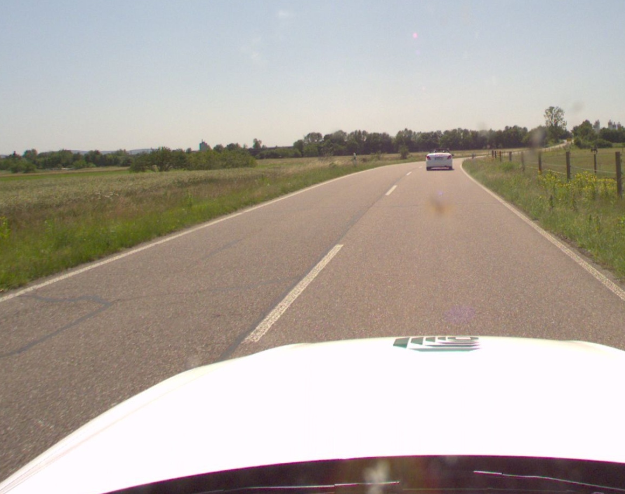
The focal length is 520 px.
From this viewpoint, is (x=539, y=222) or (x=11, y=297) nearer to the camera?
(x=11, y=297)

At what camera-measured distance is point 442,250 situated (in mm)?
7339

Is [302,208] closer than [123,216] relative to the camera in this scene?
No

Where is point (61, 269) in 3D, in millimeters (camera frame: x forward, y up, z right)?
(7930, -198, -3163)

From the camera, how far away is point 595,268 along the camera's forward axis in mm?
5753

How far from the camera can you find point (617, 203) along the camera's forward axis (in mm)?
10617

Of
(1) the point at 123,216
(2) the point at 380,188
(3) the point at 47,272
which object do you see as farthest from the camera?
(2) the point at 380,188

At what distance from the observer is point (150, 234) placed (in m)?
10.2

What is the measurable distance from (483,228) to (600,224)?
204cm

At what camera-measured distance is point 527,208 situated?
35.6 ft

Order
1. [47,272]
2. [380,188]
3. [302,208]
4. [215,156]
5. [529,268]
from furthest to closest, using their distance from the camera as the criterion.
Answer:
[215,156], [380,188], [302,208], [47,272], [529,268]

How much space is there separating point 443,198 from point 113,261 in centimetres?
881

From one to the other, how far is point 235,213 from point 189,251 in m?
4.99

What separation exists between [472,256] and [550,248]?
47.0 inches

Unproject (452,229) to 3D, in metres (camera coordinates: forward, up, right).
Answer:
(9.11, 0.26, 2.47)

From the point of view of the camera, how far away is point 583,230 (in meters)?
7.30

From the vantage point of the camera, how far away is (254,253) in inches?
318

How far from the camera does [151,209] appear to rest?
46.4 feet

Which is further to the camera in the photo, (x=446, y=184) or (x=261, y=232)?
(x=446, y=184)

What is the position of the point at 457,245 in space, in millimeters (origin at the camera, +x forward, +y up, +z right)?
(7553, -22, 2118)

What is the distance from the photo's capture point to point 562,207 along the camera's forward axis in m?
9.57

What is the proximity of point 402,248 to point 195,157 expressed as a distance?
65.5 metres

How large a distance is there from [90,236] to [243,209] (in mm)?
5062
